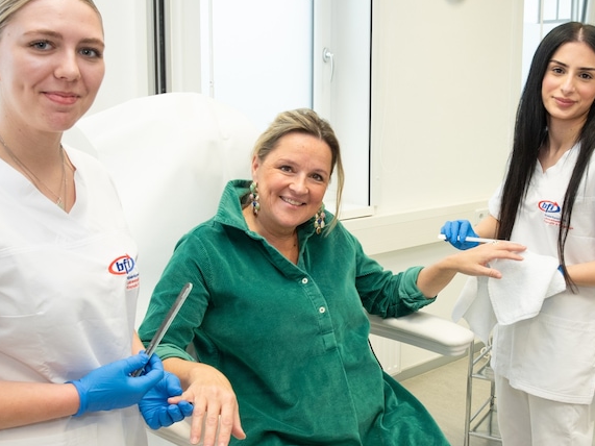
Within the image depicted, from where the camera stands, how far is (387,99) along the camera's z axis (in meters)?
2.97

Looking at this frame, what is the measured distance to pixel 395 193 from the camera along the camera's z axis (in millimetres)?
3090

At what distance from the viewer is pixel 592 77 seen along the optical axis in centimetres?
166

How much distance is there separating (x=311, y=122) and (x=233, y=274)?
0.38 meters

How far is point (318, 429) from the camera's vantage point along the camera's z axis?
4.32 feet

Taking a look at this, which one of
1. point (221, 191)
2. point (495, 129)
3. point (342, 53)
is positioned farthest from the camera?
point (495, 129)

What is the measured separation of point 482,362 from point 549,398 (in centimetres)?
179

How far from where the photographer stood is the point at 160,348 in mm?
1212

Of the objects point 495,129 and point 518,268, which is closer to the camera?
point 518,268

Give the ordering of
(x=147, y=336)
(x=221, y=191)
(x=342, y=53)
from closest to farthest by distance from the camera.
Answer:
(x=147, y=336), (x=221, y=191), (x=342, y=53)

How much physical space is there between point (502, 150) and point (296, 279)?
263 cm

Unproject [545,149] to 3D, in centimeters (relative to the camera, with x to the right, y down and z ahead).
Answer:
(65, -19, 179)

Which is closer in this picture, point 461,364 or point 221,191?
point 221,191

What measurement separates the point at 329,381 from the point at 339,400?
42mm

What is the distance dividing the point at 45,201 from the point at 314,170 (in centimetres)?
67

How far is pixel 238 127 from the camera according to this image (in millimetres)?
1652

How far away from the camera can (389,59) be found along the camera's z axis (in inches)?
116

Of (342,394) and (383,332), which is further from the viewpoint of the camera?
(383,332)

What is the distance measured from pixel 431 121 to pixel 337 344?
2037 millimetres

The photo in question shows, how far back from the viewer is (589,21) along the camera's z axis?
4177mm

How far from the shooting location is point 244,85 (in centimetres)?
270

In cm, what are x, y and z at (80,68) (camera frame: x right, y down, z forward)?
(-28, -20, 86)

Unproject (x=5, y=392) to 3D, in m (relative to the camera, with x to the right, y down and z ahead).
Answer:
(-0.37, 0.21, 0.81)
